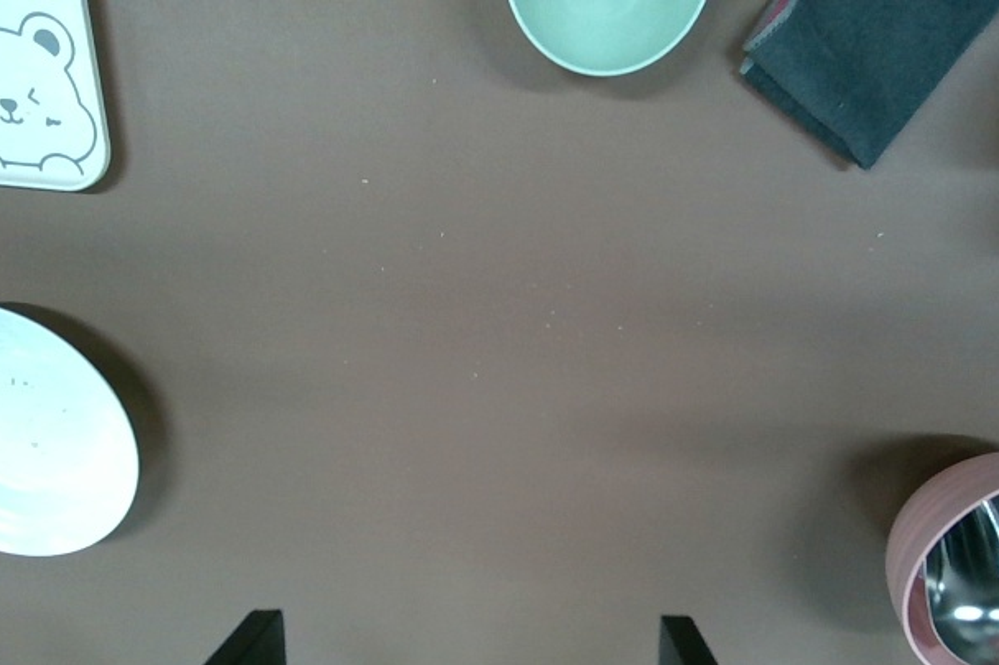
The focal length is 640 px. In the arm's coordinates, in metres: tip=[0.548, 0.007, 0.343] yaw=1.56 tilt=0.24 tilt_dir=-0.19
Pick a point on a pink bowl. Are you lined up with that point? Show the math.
Pink bowl: pixel (940, 502)
Where the gripper would land: (519, 321)
Offset right in the picture: about 0.305 m
Offset up in the picture: about -0.119 m
Picture right, in the arm's axes = (cos(yaw), sin(yaw)) = (cos(1.56), sin(1.56)) = (0.011, 1.000)
Picture up, in the arm's axes = (-sin(yaw), cos(yaw)) = (-1.000, 0.011)
Move = offset right * picture right + offset up * picture up = 0.305 * (0.011, 1.000) + (-0.119) * (-1.000, 0.011) = (0.122, 0.304) m
New position = tip + move = (0.548, 0.007) + (0.122, 0.304) = (0.670, 0.311) m
Length of the move = sqrt(0.122^2 + 0.304^2) = 0.328 m
Lined up (within 0.02 m)? 0.328 >= 0.02, so no
